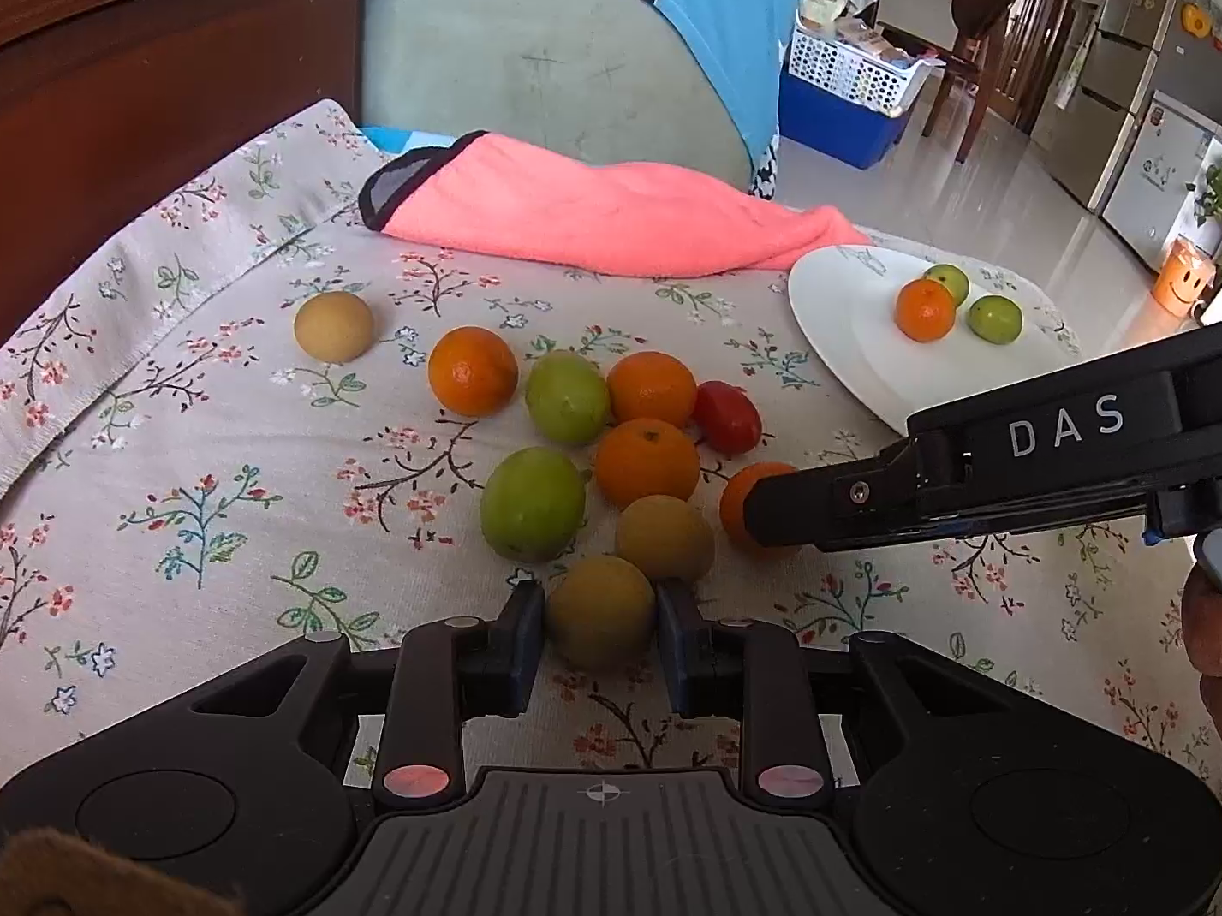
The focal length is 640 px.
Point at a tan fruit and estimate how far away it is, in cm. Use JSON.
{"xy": [664, 535], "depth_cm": 16.5}
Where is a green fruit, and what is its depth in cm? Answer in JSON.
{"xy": [563, 392], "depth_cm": 20.6}
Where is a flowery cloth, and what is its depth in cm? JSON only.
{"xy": [140, 504], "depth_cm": 16.9}
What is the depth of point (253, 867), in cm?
4.2
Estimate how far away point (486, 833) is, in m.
0.05
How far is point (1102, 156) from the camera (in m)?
2.07
